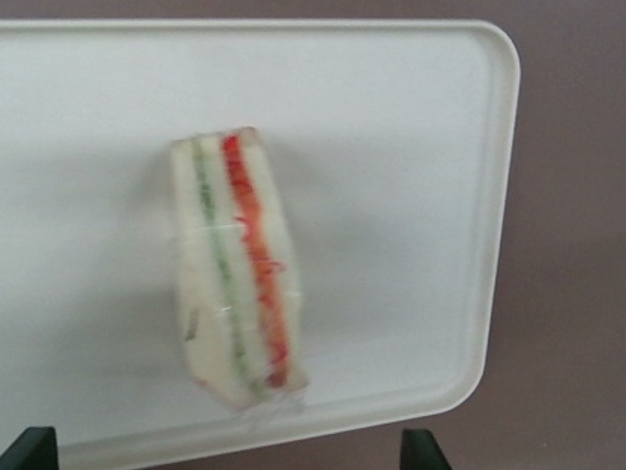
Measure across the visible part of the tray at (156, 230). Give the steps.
Actual size ~ 27.3 cm
Edge pixels: (156, 22), (158, 464)
Apparent size = sqrt((158 - 156)**2 + (464 - 22)**2) = 442 px
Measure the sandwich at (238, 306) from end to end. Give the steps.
Actual size ~ 15.1 cm
Edge pixels: (228, 132), (245, 409)
Apparent size = sqrt((245 - 228)**2 + (409 - 132)**2) = 278 px
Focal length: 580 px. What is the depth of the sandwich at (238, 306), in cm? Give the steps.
Depth = focal length * actual size / apparent size = 580 * 15.1 / 278 = 31.5 cm
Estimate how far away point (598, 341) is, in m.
0.455
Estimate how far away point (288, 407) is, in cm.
39.9
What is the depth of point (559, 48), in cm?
36.5
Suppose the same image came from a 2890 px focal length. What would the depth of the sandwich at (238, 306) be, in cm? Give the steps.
Depth = focal length * actual size / apparent size = 2890 * 15.1 / 278 = 157.0 cm
